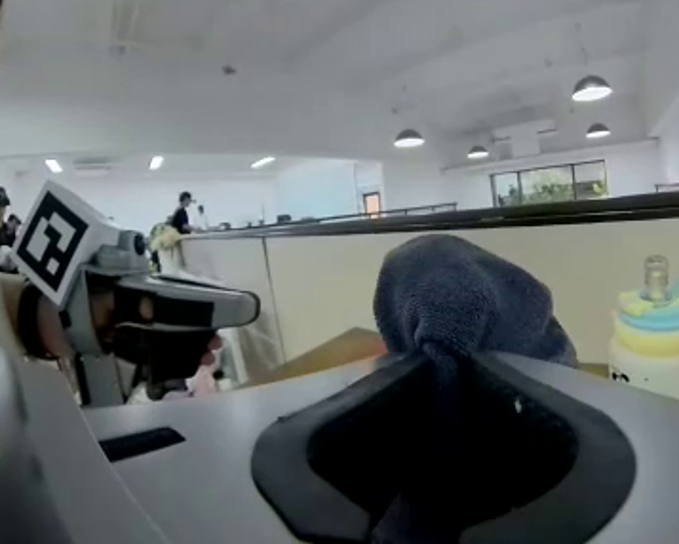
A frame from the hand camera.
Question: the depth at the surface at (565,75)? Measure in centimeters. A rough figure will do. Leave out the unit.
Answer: 297

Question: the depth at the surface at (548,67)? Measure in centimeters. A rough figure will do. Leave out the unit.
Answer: 294

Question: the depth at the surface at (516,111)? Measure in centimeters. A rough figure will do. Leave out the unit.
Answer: 434

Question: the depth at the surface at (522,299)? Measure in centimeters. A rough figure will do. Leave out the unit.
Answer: 10

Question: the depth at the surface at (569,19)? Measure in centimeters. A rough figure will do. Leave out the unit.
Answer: 190

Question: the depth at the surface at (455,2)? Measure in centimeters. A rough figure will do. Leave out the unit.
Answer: 229

